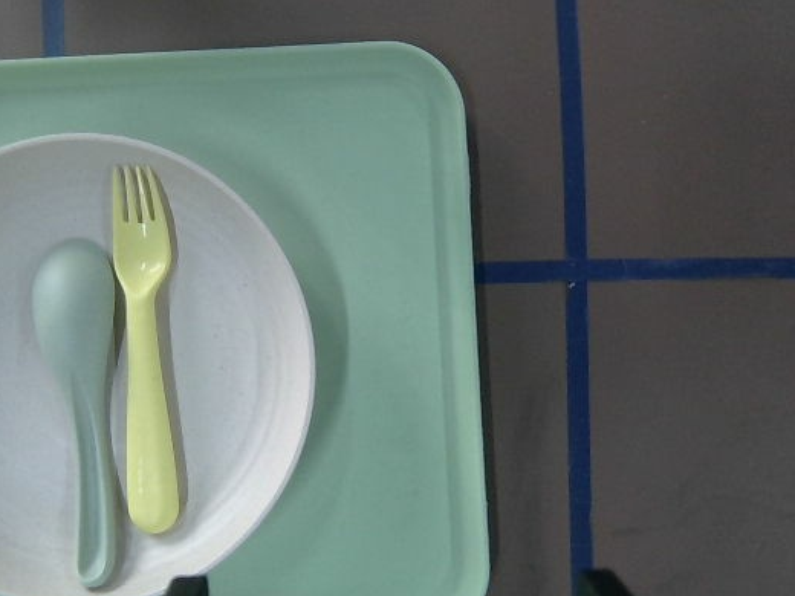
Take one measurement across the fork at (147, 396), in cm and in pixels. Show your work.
True size ≈ 15.9 cm
Edge pixels: (141, 166), (152, 531)
Size in the image = √((152 − 141)² + (531 − 166)²) = 365 px
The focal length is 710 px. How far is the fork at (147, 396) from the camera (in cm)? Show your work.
Depth = focal length × true size / size in the image = 710 × 15.9 / 365 = 30.9 cm
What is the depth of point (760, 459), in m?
0.32
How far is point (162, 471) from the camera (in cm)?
31.0
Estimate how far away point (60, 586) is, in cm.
30.6
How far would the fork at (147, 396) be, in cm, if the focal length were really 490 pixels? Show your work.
Depth = focal length × true size / size in the image = 490 × 15.9 / 365 = 21.3 cm
